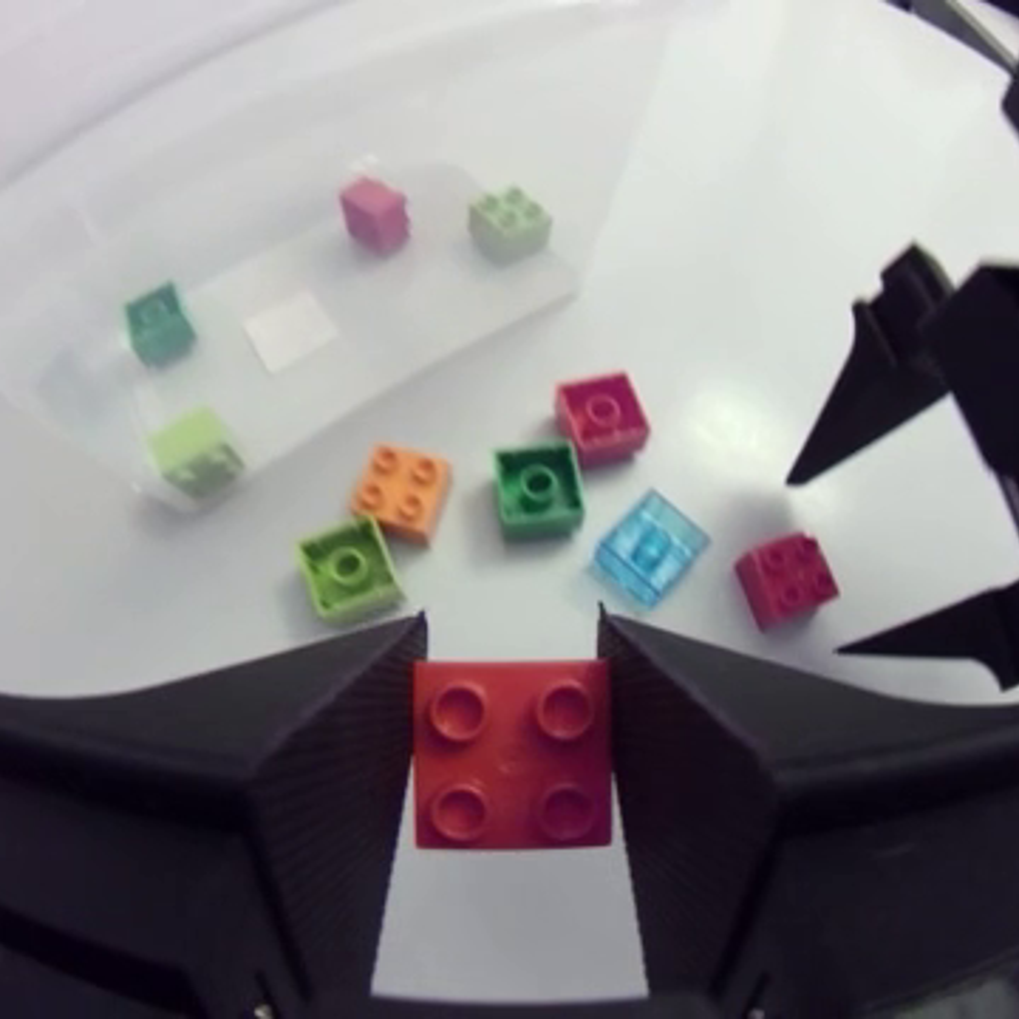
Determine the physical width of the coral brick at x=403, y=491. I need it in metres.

0.034 m wide.

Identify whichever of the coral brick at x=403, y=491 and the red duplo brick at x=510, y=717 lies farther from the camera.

The more distant is the coral brick.

